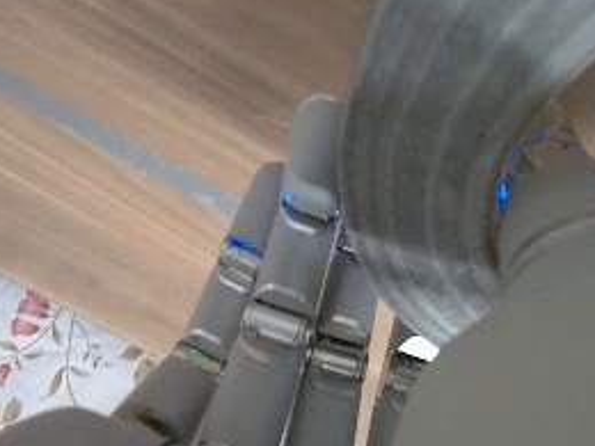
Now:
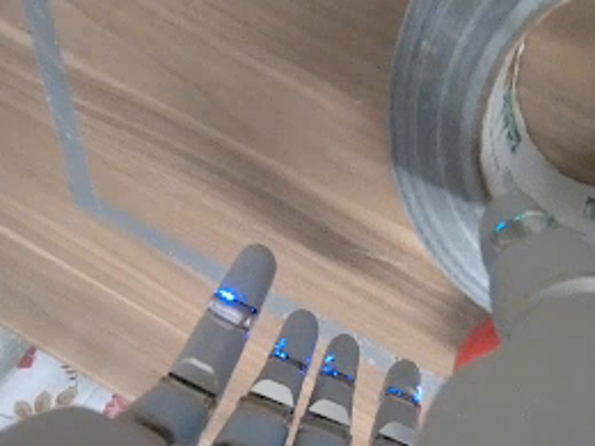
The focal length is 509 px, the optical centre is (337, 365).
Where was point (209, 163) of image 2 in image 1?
[89, 6]
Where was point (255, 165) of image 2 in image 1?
[142, 9]
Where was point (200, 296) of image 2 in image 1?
[102, 174]
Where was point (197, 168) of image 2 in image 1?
[76, 12]
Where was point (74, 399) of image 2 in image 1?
out of view
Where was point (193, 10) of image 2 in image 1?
out of view
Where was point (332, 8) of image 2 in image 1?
out of view
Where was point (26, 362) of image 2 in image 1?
out of view
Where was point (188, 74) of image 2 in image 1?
out of view
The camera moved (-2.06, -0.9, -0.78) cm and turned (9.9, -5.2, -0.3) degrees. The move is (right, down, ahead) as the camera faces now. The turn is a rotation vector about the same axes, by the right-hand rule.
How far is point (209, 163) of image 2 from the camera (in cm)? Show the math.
Same point in image 1: (89, 6)
Lens distortion: small, but non-square pixels can throw off triangulation
Depth by eye ≈ 26.1 cm
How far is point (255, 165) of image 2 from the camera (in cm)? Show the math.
Same point in image 1: (142, 9)
Lens distortion: small, but non-square pixels can throw off triangulation
Depth by eye ≈ 24.9 cm
